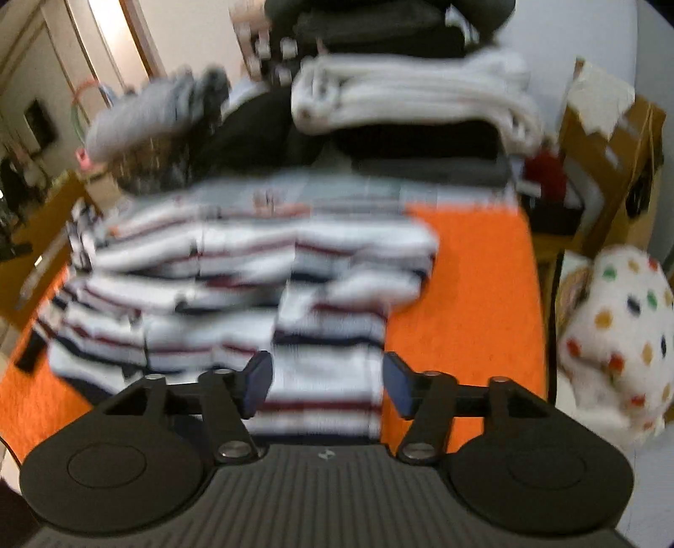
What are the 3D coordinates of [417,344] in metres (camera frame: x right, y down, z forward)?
(0.074, 0.049, 0.253)

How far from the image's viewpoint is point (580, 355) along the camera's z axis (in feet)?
1.38

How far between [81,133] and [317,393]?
3754 millimetres

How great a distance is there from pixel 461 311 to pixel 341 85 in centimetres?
30.1

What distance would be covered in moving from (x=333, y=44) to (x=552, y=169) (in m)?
0.73

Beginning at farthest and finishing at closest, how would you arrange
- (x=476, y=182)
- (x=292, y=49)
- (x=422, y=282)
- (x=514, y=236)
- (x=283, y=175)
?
(x=292, y=49) > (x=283, y=175) > (x=476, y=182) > (x=514, y=236) > (x=422, y=282)

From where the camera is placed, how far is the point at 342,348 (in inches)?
9.85

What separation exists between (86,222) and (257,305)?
1.284ft

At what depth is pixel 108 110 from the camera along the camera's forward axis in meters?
0.47

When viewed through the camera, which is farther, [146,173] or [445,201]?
[146,173]

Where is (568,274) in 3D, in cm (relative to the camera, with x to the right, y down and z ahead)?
(59.3, -2.8, 61.3)

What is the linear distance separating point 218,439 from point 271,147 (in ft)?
1.42

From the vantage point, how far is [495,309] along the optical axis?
10.07 inches

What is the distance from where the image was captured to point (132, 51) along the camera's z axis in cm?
176.5

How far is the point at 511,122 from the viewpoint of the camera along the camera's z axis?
0.30 meters

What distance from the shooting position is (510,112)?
29.1 cm

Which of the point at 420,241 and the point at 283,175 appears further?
the point at 283,175

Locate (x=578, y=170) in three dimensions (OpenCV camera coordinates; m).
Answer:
(0.762, -0.352, 0.685)

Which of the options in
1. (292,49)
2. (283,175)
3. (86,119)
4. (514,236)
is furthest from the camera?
(86,119)

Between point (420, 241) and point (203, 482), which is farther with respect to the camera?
point (420, 241)

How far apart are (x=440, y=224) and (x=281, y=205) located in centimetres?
21.6

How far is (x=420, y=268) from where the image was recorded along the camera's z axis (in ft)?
0.87

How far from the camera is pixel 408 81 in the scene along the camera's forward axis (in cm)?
30.7
